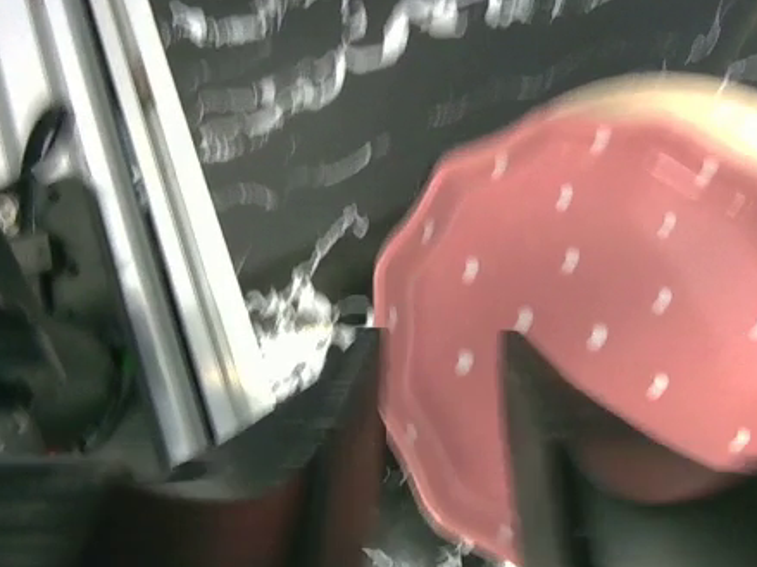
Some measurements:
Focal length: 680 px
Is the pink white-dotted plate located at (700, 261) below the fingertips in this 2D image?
no
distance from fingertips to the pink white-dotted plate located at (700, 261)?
18.3cm
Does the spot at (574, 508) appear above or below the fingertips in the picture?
below
